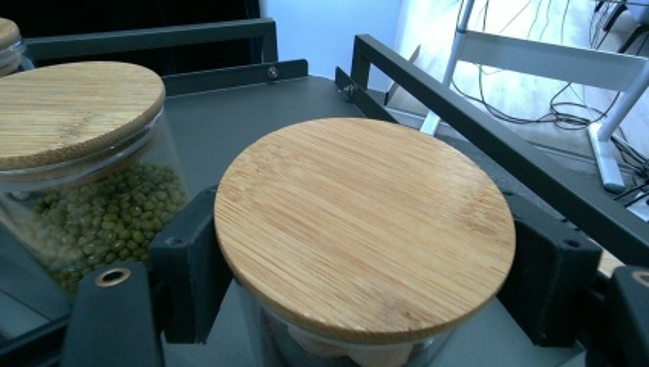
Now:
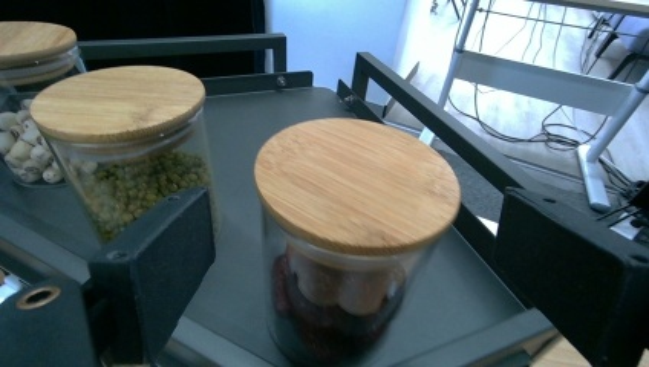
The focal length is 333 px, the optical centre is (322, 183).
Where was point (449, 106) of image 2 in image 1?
[453, 89]
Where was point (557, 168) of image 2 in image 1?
[568, 149]
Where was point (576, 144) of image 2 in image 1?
[586, 123]
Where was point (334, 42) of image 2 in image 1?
[331, 28]
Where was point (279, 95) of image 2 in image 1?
[271, 88]
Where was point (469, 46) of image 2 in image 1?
[472, 26]
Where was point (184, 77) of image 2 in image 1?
[140, 73]
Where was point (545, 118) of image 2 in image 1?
[553, 97]
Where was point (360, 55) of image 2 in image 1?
[359, 38]
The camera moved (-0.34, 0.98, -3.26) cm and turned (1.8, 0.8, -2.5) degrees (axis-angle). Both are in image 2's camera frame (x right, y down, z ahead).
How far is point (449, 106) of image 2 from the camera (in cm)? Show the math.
Match in image 1: (453, 89)
Lens distortion: small
Corrected for the turn = (453, 89) rotated by (-1.8, -0.8, 2.5) degrees = (450, 106)
Disparity in x = 450 − 449 = 1 px, too small to triangulate
Depth by eye ≈ 190.4 cm
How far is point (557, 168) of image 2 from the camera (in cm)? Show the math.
Match in image 1: (568, 149)
Lens distortion: small
Corrected for the turn = (568, 149) rotated by (-1.8, -0.8, 2.5) degrees = (561, 170)
Disparity in x = 561 − 557 = 4 px, too small to triangulate
Depth by eye ≈ 153.9 cm
